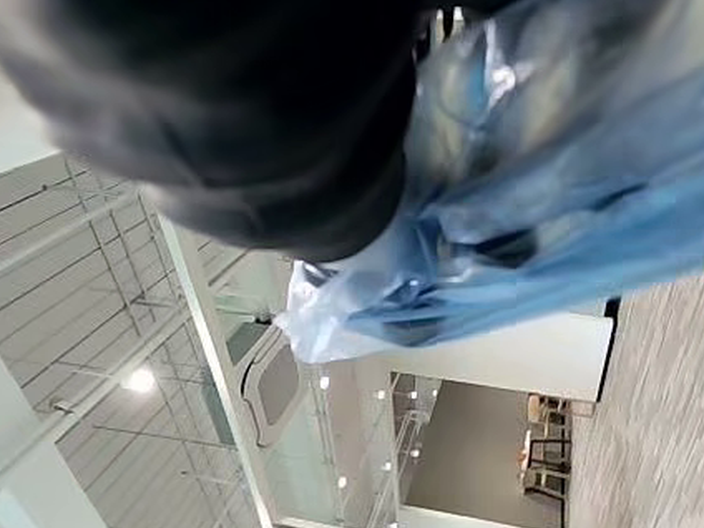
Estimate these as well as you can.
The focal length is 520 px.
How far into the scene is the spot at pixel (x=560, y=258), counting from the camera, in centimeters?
It's 8.8 cm away.

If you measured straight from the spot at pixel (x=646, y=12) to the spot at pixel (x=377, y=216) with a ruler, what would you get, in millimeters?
roughly 46 mm

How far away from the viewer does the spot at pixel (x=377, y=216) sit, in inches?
The camera is 3.2 in from the spot at pixel (x=377, y=216).

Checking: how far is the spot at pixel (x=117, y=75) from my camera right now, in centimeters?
Around 4.8 cm.

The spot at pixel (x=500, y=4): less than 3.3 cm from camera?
nope

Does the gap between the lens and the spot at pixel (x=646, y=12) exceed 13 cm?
nope

